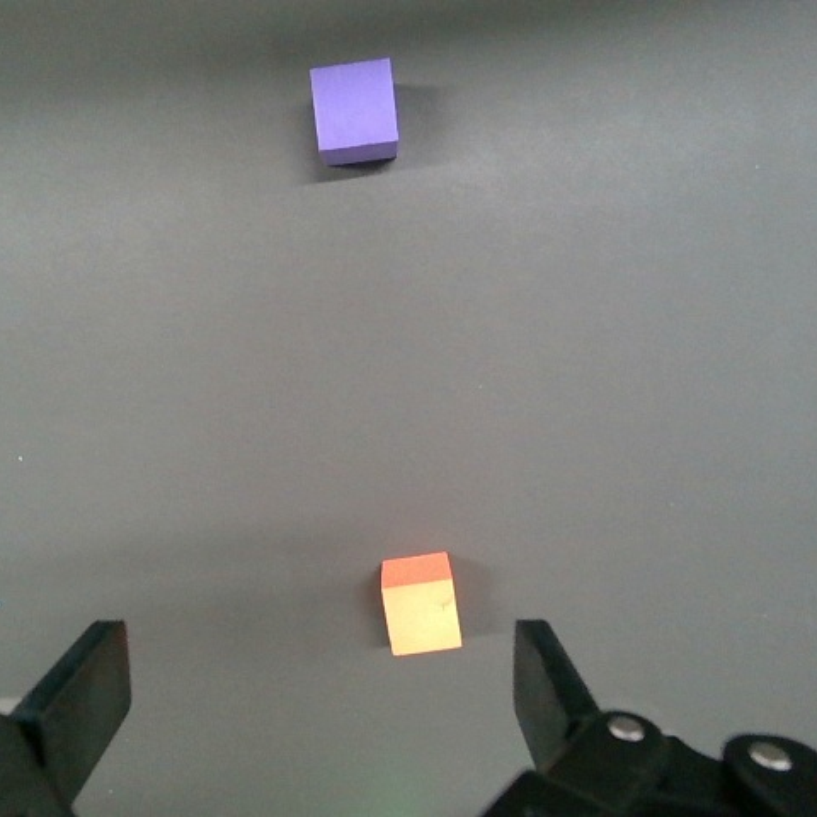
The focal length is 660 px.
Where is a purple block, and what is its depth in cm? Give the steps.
Pixel: (353, 94)
Edges: (316, 116), (394, 108)
Apparent size = sqrt((394 - 316)^2 + (116 - 108)^2) = 78 px
Real size ≈ 6.1 cm
Depth = focal length * real size / apparent size = 660 * 6.1 / 78 = 51.6 cm
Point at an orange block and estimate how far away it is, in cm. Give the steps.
Pixel: (417, 582)
Edges: (412, 557), (426, 650)
Apparent size = sqrt((426 - 412)^2 + (650 - 557)^2) = 94 px
Real size ≈ 8.2 cm
Depth = focal length * real size / apparent size = 660 * 8.2 / 94 = 57.6 cm
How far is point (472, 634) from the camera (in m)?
0.630
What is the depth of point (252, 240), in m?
0.575
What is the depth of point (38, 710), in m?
0.116
